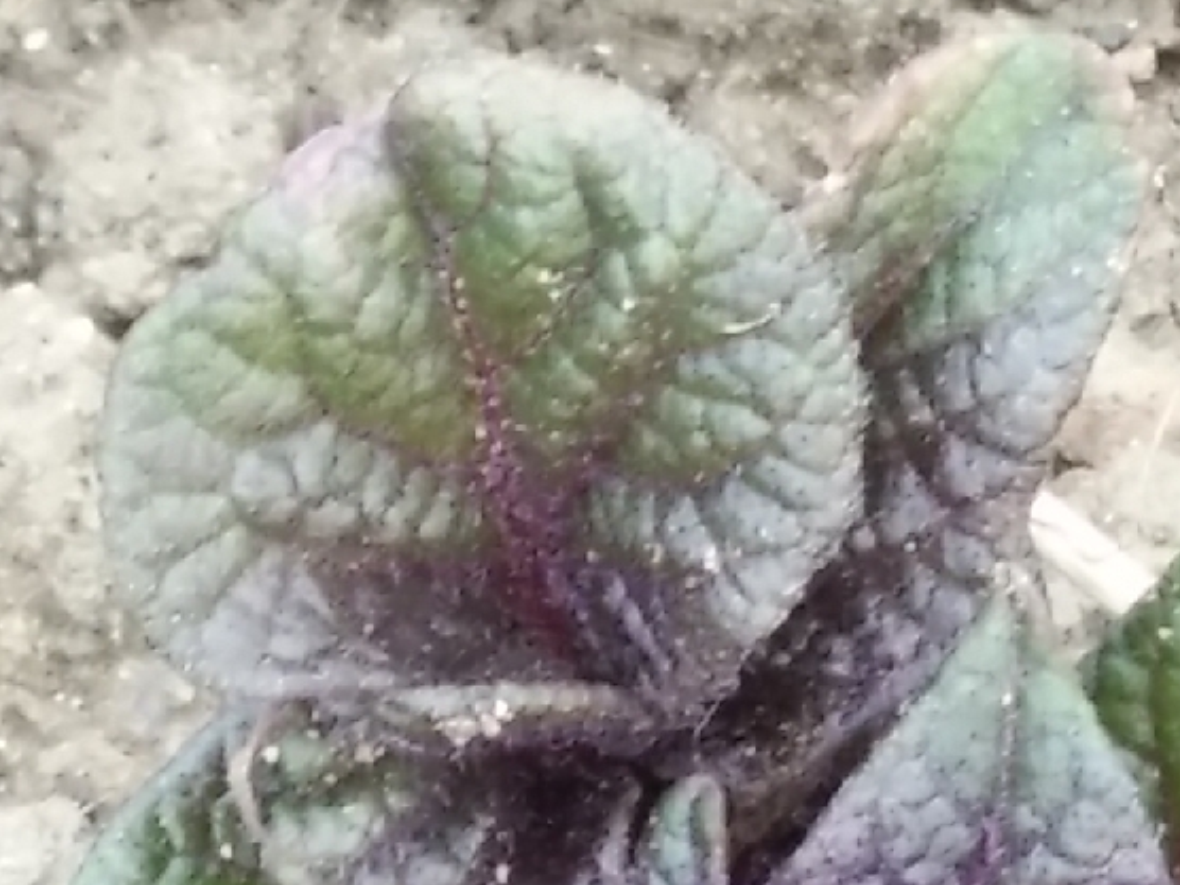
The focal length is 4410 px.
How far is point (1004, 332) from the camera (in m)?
0.199
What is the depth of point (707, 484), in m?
0.195
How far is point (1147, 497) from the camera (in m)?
0.233
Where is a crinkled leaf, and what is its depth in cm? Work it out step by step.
Location: (949, 372)
Edge pixels: (811, 784), (1051, 35)
Apparent span = sqrt((1051 - 811)**2 + (784 - 35)**2) = 787 px
True span ~ 3.6 cm
Distance = focal length * true span / apparent span = 4410 * 3.6 / 787 = 20.2 cm
